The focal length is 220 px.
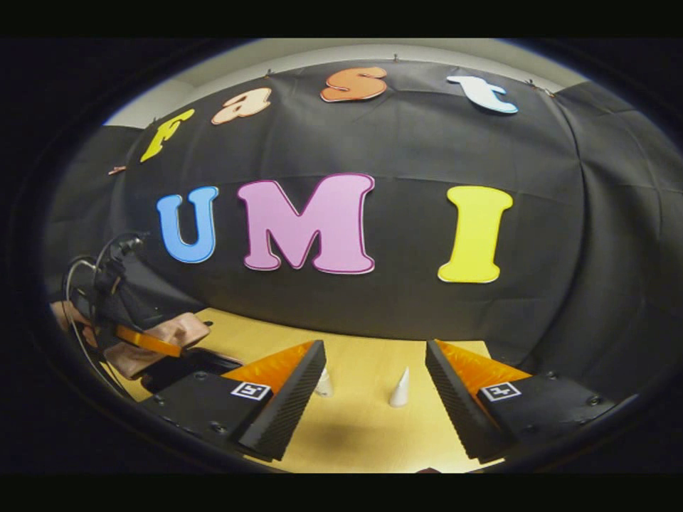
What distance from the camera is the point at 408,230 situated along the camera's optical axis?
47.3cm

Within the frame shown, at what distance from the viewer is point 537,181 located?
1.087ft

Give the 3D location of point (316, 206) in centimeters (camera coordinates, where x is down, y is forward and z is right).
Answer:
(-13.5, 50.6, -6.2)

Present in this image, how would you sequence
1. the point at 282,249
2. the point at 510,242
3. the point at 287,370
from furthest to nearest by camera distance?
the point at 282,249, the point at 510,242, the point at 287,370

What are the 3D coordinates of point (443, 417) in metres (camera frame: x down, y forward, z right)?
(0.382, 0.280, 0.196)

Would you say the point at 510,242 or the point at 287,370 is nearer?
the point at 287,370

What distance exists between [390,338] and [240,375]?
0.583m

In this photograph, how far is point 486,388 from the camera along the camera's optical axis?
0.187 ft

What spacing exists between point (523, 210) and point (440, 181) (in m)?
0.237

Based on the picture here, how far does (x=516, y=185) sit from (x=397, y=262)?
388 millimetres

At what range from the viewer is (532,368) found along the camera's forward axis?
0.396 m

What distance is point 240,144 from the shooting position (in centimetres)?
49.6

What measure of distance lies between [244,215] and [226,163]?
0.221 m

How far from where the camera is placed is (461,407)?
5.7 cm

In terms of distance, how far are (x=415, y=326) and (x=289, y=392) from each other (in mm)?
558

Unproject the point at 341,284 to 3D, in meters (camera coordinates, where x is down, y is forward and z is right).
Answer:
(0.085, 0.565, 0.000)

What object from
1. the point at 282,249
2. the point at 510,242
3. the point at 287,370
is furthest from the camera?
the point at 282,249

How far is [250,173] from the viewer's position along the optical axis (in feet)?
1.707

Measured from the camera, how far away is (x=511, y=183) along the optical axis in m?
0.363

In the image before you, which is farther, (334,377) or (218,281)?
(218,281)

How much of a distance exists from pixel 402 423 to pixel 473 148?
71.2 cm

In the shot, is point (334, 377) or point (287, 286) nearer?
point (334, 377)

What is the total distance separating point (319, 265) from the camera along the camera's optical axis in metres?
0.560
